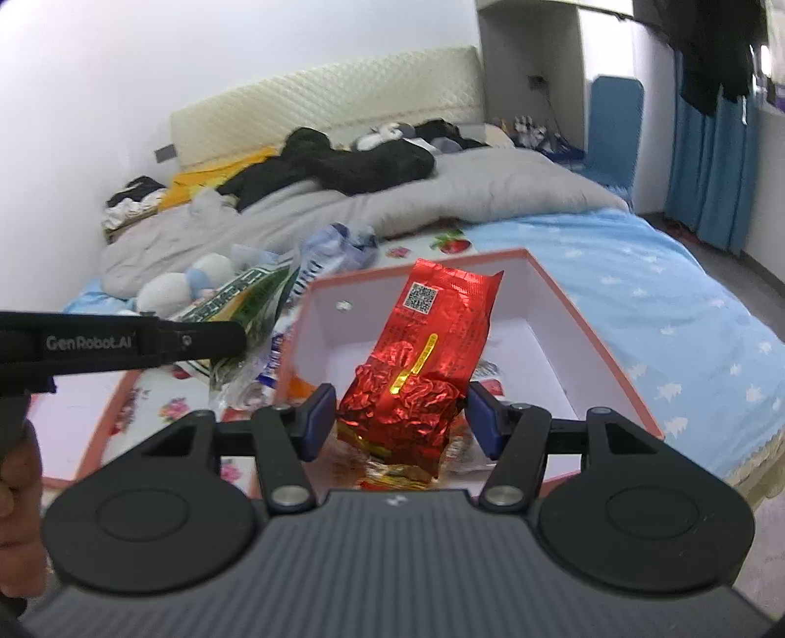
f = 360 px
- more remote of the box near <557, 366> and the grey blanket: The grey blanket
- width of the red foil pack: 1.6 inches
- sensor-to-red foil pack distance: 5.2 inches
